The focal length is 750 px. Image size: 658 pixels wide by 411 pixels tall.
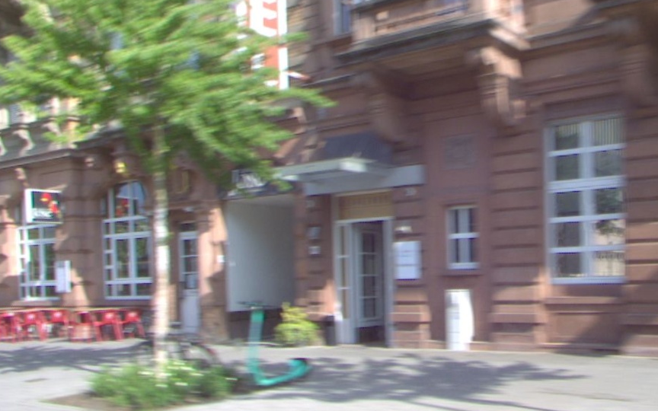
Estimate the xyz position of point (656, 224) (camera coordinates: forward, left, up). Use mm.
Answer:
(10635, -4892, -234)

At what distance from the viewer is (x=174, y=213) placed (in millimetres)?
18415

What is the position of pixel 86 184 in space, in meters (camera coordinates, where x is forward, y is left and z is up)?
(20.89, 6.07, 0.43)

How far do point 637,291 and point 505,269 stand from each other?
235cm

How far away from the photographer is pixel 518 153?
12342mm

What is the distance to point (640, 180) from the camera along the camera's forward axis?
10848 millimetres

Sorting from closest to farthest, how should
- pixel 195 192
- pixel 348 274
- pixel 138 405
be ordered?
pixel 138 405, pixel 348 274, pixel 195 192

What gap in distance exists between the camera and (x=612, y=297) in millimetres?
11299

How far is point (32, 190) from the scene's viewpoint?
72.2ft

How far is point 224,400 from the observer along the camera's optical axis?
31.2 ft

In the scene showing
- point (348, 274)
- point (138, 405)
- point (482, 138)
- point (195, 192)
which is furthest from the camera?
point (195, 192)

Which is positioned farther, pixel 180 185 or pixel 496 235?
pixel 180 185

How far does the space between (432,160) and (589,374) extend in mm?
5413

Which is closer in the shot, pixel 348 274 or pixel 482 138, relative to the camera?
pixel 482 138

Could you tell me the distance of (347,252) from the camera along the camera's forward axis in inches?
597

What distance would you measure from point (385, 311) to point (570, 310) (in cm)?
562

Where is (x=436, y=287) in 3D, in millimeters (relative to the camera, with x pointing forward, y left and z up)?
(13404, -1946, -1405)

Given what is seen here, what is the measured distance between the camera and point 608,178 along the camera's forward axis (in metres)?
11.9

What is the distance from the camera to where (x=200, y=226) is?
685 inches

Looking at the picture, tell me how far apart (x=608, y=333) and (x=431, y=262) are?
3571mm

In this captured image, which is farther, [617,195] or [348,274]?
[348,274]

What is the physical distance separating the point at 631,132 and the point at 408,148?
4.22 meters

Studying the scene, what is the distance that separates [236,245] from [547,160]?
322 inches
